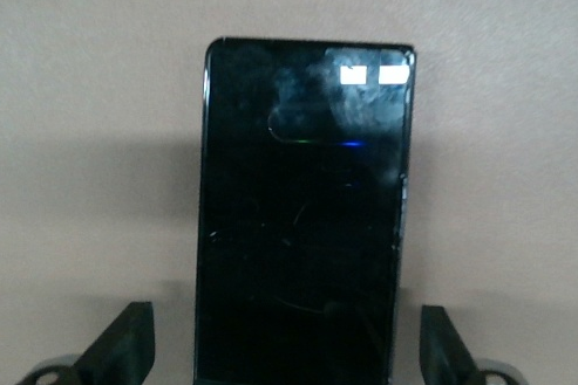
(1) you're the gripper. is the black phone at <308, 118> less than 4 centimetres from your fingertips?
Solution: no
